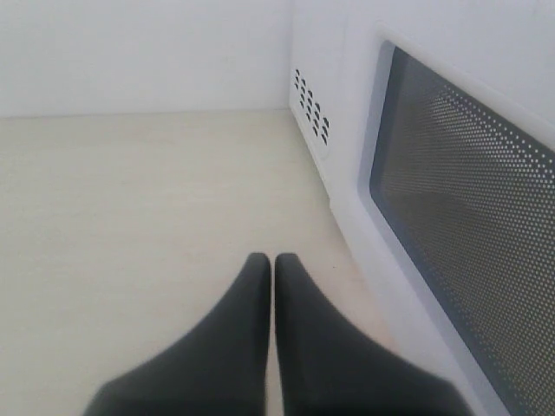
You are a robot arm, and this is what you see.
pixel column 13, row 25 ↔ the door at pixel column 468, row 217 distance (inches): 23.5
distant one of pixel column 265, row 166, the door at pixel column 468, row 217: pixel column 265, row 166
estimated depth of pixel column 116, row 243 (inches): 16.2
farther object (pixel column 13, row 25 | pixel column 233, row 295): pixel column 13, row 25
